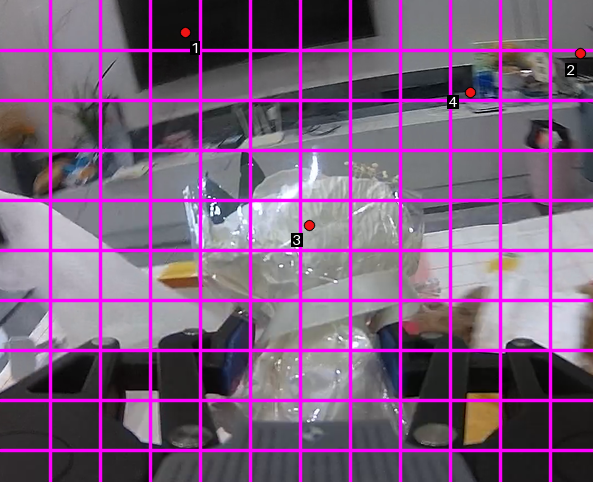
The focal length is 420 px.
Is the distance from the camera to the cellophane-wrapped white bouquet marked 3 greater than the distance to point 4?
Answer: No.
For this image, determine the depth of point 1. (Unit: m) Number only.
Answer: 1.76
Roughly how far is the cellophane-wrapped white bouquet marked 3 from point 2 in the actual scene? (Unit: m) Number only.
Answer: 2.22
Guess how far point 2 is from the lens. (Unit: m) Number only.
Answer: 1.58
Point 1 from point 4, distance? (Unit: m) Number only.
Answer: 1.40
